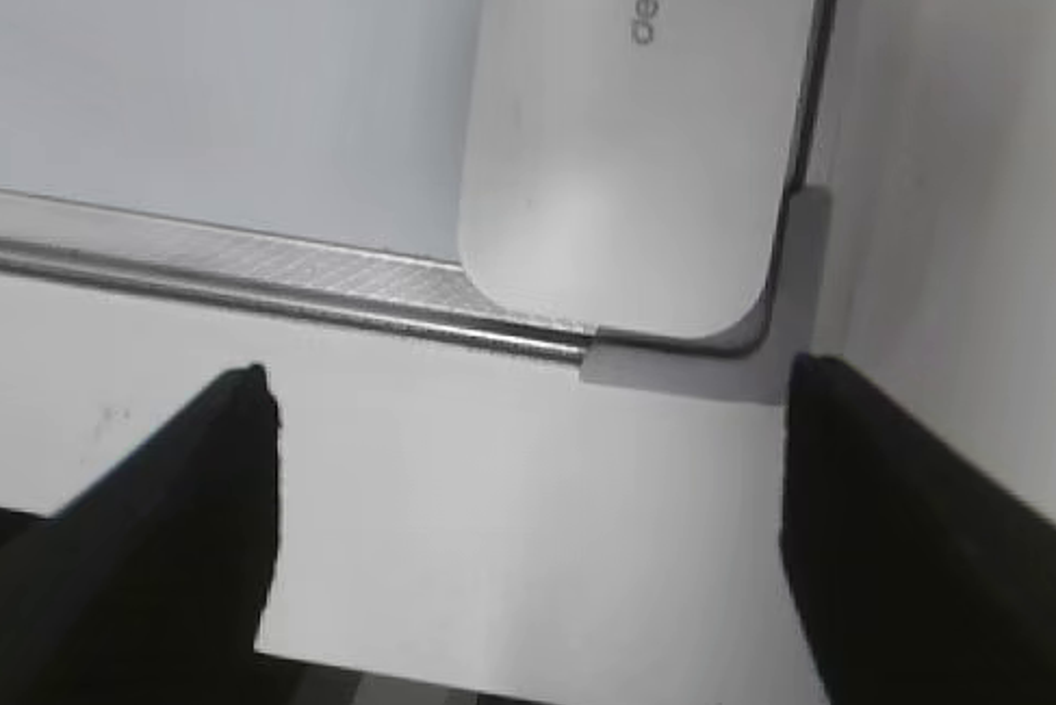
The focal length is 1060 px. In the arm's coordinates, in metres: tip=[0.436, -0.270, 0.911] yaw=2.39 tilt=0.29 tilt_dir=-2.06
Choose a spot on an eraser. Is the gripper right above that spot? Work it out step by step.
Eraser: pixel (640, 35)
Where the gripper would land: (551, 276)
Error right in the picture ≈ 0.016 m
Error up in the picture ≈ 0.045 m
Picture right, in the arm's axes = (cos(yaw), sin(yaw)) = (cos(2.39), sin(2.39)) = (-0.731, 0.683)
Picture up, in the arm's axes = (-sin(yaw), cos(yaw)) = (-0.683, -0.731)
Move = error right × picture right + error up × picture up = 0.016 × (-0.731, 0.683) + 0.045 × (-0.683, -0.731) = (-0.042, -0.022) m
New position = tip + move = (0.436, -0.270) + (-0.042, -0.022) = (0.394, -0.292) m
Distance to move = √((-0.042)² + (-0.022)²) = 0.047 m
Lined up (within 0.02 m)? 0.047 ≥ 0.02, so no
